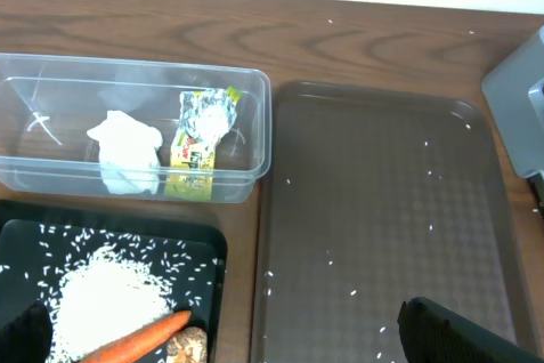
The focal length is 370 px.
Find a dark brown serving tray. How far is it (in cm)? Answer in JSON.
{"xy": [388, 232], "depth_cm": 43.7}
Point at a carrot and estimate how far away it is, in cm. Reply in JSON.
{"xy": [108, 360], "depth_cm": 34.9}
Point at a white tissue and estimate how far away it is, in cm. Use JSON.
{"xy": [129, 140], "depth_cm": 45.1}
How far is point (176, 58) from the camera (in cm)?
53.2
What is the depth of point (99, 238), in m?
0.42
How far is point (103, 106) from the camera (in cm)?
46.5
